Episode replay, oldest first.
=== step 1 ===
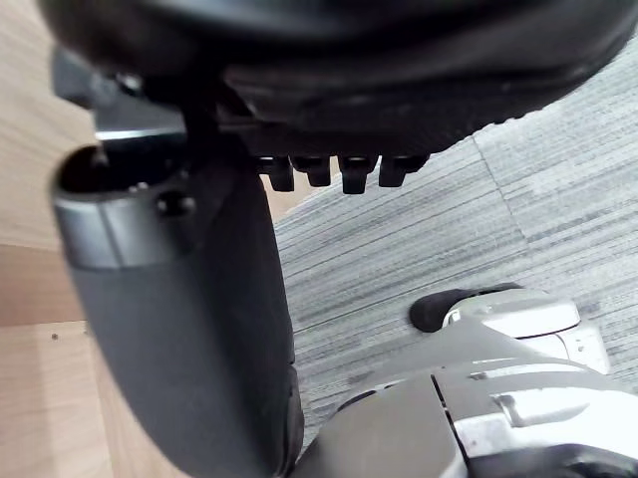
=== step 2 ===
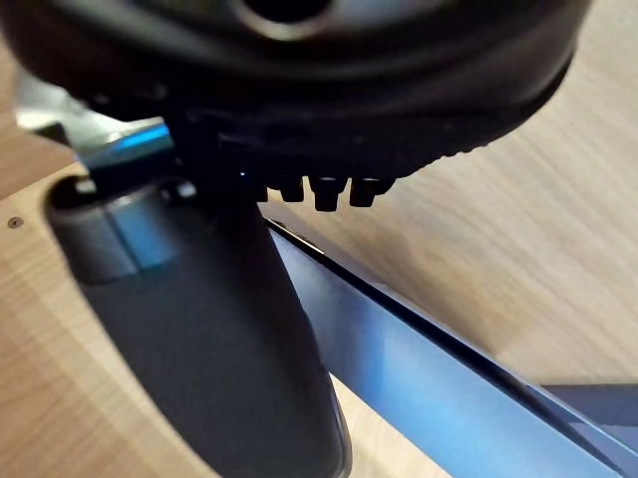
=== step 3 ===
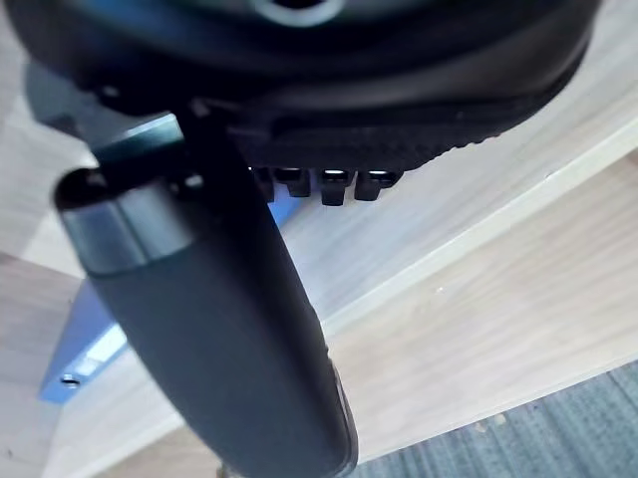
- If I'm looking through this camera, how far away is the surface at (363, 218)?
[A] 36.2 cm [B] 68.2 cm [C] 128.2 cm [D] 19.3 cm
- [D]
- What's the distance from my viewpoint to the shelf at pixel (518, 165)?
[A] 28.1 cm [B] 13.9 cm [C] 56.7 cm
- [B]
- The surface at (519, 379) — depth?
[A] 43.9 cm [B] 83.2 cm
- [A]
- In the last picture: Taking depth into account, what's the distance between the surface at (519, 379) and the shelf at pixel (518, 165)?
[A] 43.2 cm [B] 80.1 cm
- [A]
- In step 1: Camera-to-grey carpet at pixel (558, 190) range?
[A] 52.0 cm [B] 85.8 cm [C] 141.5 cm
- [A]
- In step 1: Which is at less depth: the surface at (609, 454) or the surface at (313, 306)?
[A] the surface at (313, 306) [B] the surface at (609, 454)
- [B]
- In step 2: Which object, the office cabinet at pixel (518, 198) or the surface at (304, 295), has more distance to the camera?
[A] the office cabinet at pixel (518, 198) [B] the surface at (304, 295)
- [A]
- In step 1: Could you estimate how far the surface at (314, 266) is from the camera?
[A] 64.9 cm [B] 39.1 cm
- [A]
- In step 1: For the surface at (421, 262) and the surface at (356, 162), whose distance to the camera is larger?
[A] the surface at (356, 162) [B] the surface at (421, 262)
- [B]
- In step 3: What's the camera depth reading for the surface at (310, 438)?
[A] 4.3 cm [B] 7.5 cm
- [B]
